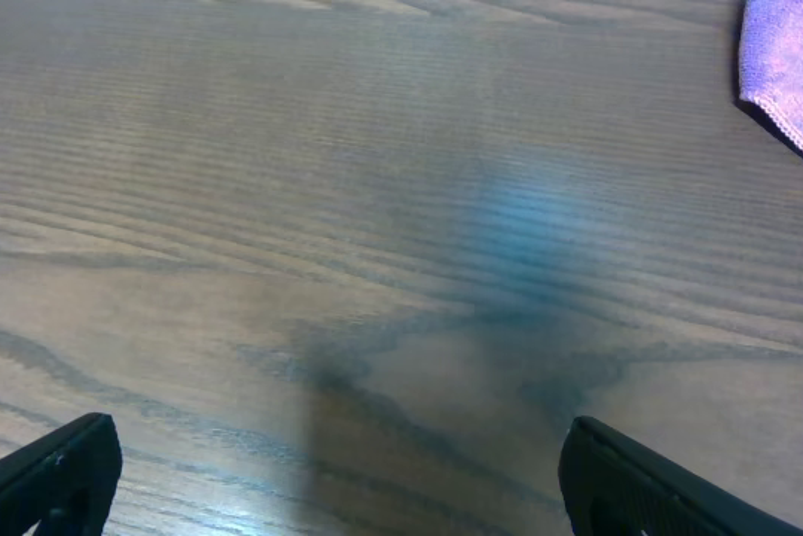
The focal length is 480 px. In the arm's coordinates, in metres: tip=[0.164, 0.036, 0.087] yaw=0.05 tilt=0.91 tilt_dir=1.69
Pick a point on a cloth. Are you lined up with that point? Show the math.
Cloth: at (772, 54)
Going straight down, the gripper lands at: (352, 469)
Offset right in the picture ≈ 0.217 m
Offset up in the picture ≈ 0.198 m
Picture right, in the arm's axes = (cos(yaw), sin(yaw)) = (cos(0.05), sin(0.05)) = (0.999, 0.050)
Picture up, in the arm's axes = (-sin(yaw), cos(yaw)) = (-0.050, 0.999)
Move = offset right × picture right + offset up × picture up = 0.217 × (0.999, 0.050) + 0.198 × (-0.050, 0.999) = (0.207, 0.209) m
New position = tip + move = (0.164, 0.036) + (0.207, 0.209) = (0.371, 0.245) m
Distance to move = √(0.207² + 0.209²) = 0.294 m
Lined up (within 0.02 m)? 0.294 ≥ 0.02, so no
